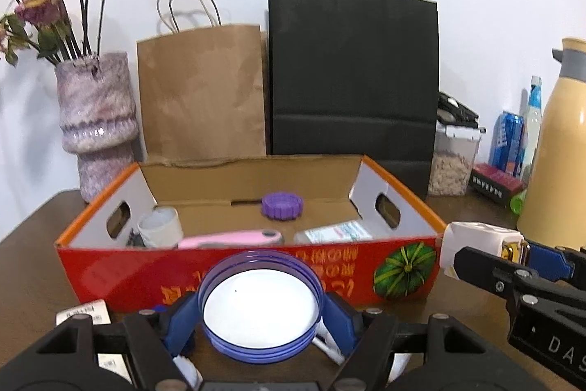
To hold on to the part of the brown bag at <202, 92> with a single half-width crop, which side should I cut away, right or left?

right

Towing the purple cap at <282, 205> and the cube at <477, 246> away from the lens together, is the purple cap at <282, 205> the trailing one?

no

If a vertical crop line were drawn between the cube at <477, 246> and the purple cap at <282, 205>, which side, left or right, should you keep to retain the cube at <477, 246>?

right

